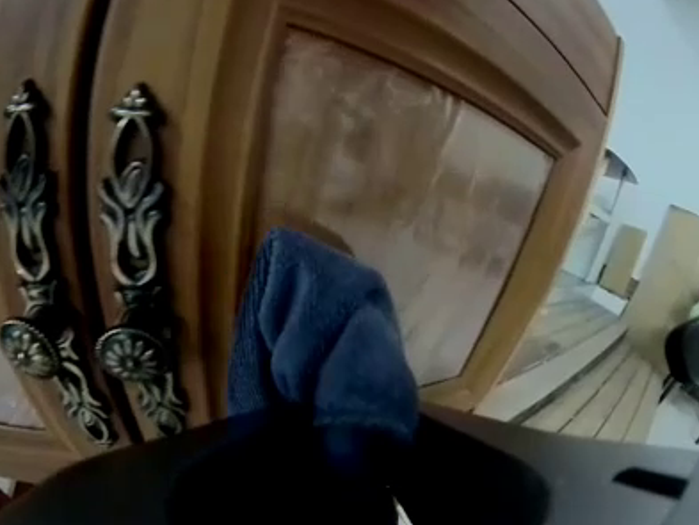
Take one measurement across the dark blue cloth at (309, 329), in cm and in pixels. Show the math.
True span ≈ 5.5 cm
Edges: (239, 317), (402, 347)
Span in the image = √((402 - 239)² + (347 - 317)²) = 166 px
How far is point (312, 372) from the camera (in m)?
0.078
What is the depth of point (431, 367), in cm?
18.0
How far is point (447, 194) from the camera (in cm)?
11.8
